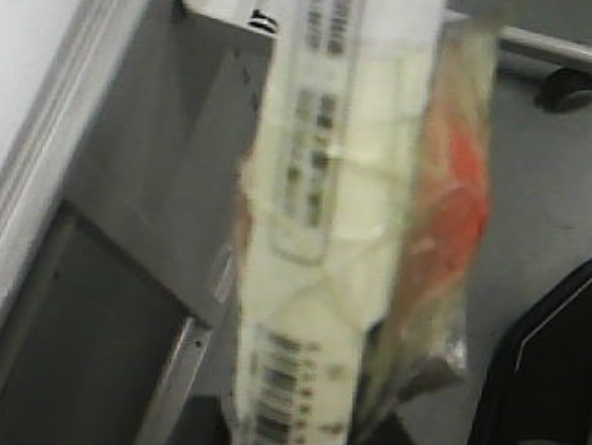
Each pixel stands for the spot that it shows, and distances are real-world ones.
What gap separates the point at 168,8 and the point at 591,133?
2.676 ft

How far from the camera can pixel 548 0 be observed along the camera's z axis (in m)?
1.165

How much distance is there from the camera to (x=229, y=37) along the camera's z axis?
42.9 cm

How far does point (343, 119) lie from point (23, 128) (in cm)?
19.6

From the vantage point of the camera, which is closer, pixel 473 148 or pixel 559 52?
pixel 473 148

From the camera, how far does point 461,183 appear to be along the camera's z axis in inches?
3.84

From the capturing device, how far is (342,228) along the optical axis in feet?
0.280

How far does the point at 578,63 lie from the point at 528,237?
0.704 feet

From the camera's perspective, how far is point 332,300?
8.8cm

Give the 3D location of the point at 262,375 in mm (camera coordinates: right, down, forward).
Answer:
(-3, 16, 93)

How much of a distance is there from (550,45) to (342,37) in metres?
1.061

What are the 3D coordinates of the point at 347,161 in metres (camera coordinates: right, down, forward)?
(0.005, -0.006, 0.083)

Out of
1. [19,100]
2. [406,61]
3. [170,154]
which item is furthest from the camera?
[170,154]

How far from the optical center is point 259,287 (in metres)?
0.091

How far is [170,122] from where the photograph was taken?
1.525 feet

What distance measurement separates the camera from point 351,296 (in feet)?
0.290

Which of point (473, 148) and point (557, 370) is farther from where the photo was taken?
point (557, 370)

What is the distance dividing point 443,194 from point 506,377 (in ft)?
2.917

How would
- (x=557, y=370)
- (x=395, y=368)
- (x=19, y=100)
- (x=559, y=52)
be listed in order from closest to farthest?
(x=395, y=368), (x=19, y=100), (x=557, y=370), (x=559, y=52)

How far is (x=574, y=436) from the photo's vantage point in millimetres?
871

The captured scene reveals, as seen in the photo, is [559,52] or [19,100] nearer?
[19,100]

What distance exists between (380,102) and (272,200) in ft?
0.048

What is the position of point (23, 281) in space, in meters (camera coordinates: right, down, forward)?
(-0.079, 0.017, 0.262)
